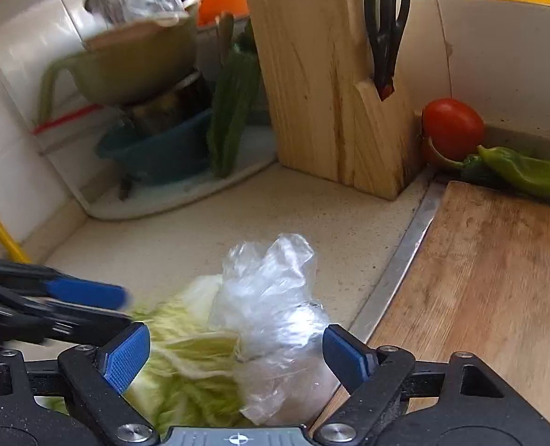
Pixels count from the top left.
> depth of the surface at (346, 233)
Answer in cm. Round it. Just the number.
28
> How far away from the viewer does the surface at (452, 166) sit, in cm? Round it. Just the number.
26
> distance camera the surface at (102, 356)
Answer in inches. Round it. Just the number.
3
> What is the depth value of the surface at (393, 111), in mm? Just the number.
273
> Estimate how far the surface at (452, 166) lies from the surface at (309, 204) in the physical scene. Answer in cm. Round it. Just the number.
14
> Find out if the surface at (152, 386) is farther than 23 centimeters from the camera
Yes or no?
No.
